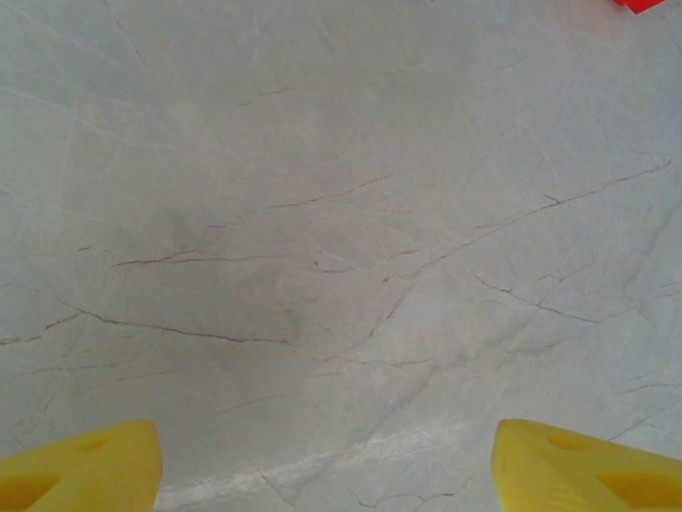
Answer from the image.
checking depth order, the spot at pixel (229,304) or the spot at pixel (579,424) nearer the camera?
Options: the spot at pixel (229,304) | the spot at pixel (579,424)
Answer:
the spot at pixel (229,304)
Depth estimate for the spot at pixel (115,188), please.
Options: 8 in | 3 in | 2 in | 5 in
Answer:
5 in
Please report the distance between the lens and the spot at pixel (499,317).
Options: 4 in | 7 in
Answer:
7 in
Need depth of the spot at pixel (595,440) from the camera.
Options: 13 in | 8 in | 3 in | 5 in
Answer:
3 in
the depth at the spot at pixel (178,389)?
Options: 5 in | 3 in
Answer:
5 in
In this image, is the spot at pixel (280,202) over 2 in away from the camera?
Options: No | Yes
Answer:
Yes
